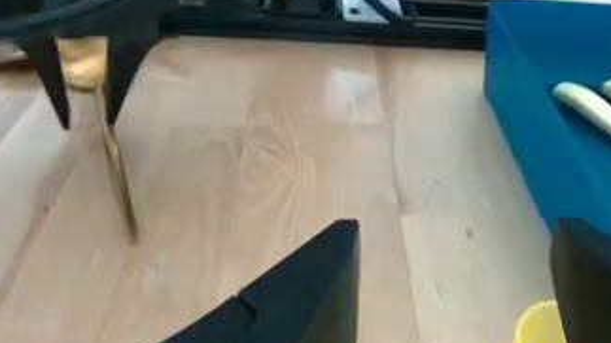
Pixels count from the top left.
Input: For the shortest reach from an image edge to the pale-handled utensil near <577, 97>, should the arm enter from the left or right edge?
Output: right
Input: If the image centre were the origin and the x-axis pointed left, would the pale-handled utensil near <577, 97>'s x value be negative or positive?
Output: negative
